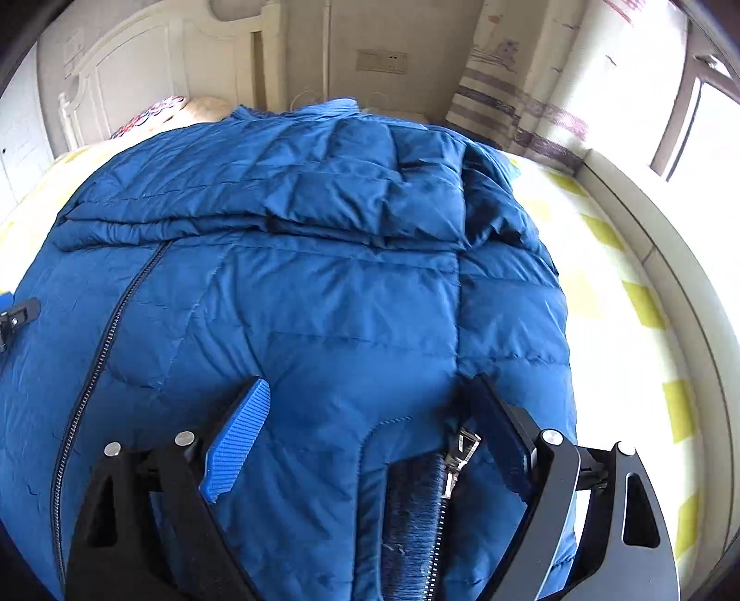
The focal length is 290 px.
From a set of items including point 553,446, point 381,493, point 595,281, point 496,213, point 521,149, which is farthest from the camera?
point 521,149

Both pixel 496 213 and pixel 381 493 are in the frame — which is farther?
pixel 496 213

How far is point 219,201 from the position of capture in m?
0.147

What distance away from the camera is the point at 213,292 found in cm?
13.0

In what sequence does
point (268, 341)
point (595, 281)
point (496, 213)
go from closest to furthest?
1. point (268, 341)
2. point (496, 213)
3. point (595, 281)

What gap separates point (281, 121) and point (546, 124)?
1.205 feet

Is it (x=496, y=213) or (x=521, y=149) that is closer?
(x=496, y=213)

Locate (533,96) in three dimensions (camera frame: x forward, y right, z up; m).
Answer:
(0.301, 0.251, 0.327)

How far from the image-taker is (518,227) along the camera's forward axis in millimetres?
150

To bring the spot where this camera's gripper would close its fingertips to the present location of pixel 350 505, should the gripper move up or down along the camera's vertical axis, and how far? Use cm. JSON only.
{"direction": "down", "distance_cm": 3.6}

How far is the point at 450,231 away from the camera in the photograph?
0.140 meters

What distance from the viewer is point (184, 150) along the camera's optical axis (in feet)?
0.629

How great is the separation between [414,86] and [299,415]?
107.7cm

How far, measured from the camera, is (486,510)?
8.3cm

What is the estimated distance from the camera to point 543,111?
0.297 meters

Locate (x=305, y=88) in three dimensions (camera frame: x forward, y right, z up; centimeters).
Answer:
(79.6, -24.5, 79.2)

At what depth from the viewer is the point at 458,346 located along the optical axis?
0.410ft

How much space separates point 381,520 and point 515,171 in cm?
31.6

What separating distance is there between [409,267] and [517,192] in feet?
0.698

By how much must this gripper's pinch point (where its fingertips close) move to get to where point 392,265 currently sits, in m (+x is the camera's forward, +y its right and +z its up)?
(0.017, 0.009, 0.058)

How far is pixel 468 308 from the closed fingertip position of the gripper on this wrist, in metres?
0.059

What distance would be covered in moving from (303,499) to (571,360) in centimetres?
16.7

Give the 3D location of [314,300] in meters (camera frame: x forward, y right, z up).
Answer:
(0.128, -0.026, 0.003)

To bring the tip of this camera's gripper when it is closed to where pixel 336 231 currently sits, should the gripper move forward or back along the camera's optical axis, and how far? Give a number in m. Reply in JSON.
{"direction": "forward", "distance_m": 0.025}

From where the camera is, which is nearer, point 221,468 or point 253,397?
point 221,468

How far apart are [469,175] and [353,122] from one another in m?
0.100

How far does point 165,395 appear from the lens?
0.099m
